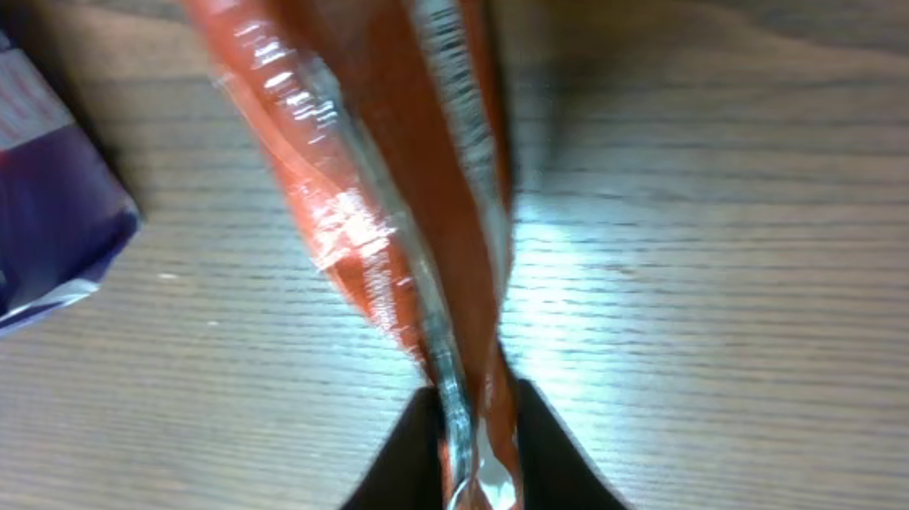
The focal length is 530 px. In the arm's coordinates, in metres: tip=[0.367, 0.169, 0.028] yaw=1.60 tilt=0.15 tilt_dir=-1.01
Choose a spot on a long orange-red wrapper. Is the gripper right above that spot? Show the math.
Long orange-red wrapper: pixel (386, 167)
Spot straight below the gripper: (483, 301)
Gap right in the picture ≈ -0.013 m
Gap up in the picture ≈ 0.047 m
Picture right, in the arm's axes = (cos(yaw), sin(yaw)) = (cos(1.60), sin(1.60)) = (-0.029, 1.000)
Picture up, in the arm's axes = (-sin(yaw), cos(yaw)) = (-1.000, -0.029)
Move = gap right × picture right + gap up × picture up = -0.013 × (-0.029, 1.000) + 0.047 × (-1.000, -0.029) = (-0.047, -0.014) m
New position = tip + move = (0.367, 0.169) + (-0.047, -0.014) = (0.320, 0.155) m
Length of the move = √((-0.047)² + (-0.014)²) = 0.049 m
Lined up (within 0.02 m)? 0.049 ≥ 0.02, so no
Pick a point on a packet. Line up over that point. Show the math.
Packet: pixel (42, 219)
Spot straight below the gripper: (483, 301)
Gap right in the picture ≈ -0.086 m
Gap up in the picture ≈ 0.029 m
Picture right, in the arm's axes = (cos(yaw), sin(yaw)) = (cos(1.60), sin(1.60)) = (-0.029, 1.000)
Picture up, in the arm's axes = (-sin(yaw), cos(yaw)) = (-1.000, -0.029)
Move = gap right × picture right + gap up × picture up = -0.086 × (-0.029, 1.000) + 0.029 × (-1.000, -0.029) = (-0.027, -0.087) m
New position = tip + move = (0.367, 0.169) + (-0.027, -0.087) = (0.340, 0.082) m
Length of the move = √((-0.027)² + (-0.087)²) = 0.091 m
Already lined up (within 0.02 m)? 0.091 ≥ 0.02, so no
